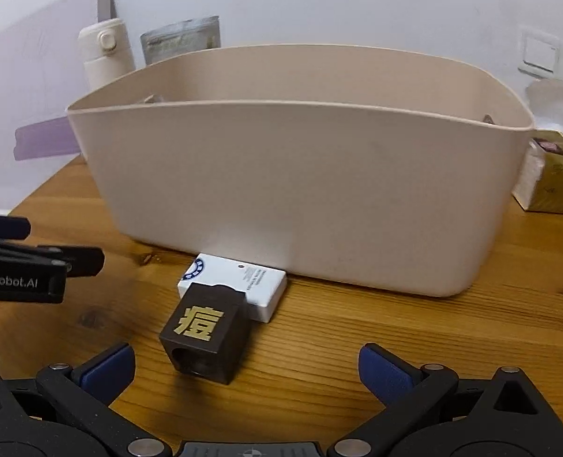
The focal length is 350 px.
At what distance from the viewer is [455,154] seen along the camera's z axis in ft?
0.44

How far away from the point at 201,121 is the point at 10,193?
1.03 metres

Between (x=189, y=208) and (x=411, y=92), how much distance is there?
0.23m

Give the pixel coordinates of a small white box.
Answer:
[249,285]

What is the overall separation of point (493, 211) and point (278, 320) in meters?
0.14

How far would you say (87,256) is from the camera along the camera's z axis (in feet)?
0.61

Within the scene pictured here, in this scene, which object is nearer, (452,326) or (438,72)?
(452,326)

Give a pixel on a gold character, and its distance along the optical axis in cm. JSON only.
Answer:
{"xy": [205, 338], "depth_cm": 15.6}

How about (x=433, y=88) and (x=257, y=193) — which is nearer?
(x=257, y=193)

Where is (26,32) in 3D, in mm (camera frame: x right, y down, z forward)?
(-594, -504, 581)

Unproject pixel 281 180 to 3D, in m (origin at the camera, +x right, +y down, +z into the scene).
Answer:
(0.000, -0.024, 0.172)

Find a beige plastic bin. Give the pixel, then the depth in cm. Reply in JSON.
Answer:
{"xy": [301, 179], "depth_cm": 16.8}

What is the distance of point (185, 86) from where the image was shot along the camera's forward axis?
0.34m

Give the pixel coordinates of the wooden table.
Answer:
(395, 348)

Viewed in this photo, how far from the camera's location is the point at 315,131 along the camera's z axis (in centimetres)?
14.7

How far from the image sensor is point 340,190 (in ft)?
0.54

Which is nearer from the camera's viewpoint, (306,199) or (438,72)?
(306,199)

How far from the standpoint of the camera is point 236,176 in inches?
7.02

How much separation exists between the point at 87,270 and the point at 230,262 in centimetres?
9.0

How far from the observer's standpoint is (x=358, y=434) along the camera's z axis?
0.06m

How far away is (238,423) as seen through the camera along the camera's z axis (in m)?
0.15
